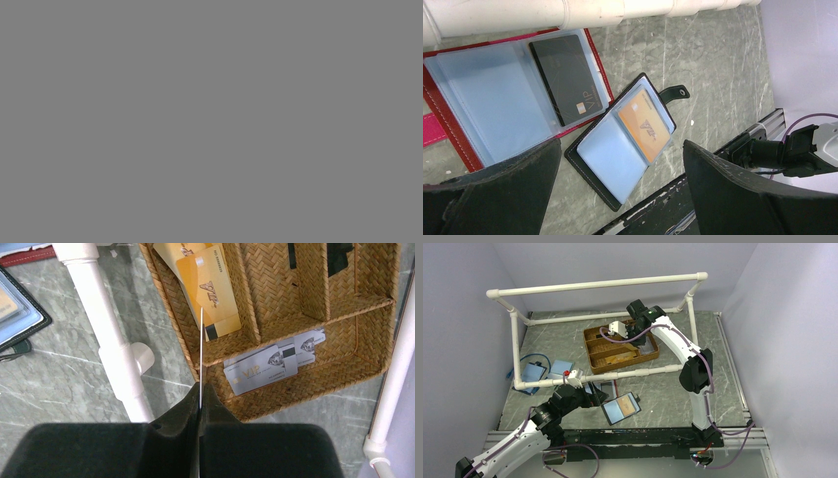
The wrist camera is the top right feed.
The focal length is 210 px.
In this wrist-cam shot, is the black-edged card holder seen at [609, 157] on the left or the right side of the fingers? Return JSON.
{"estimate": "left"}

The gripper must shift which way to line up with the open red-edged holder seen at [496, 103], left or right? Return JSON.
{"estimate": "left"}

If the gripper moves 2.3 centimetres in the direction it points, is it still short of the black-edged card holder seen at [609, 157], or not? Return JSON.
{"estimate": true}

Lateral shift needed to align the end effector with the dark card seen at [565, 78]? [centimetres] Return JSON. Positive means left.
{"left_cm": 6}

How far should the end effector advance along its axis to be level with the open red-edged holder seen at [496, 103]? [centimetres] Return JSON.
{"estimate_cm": 4}

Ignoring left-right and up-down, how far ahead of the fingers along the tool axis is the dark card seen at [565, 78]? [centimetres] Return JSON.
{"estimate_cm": 9}

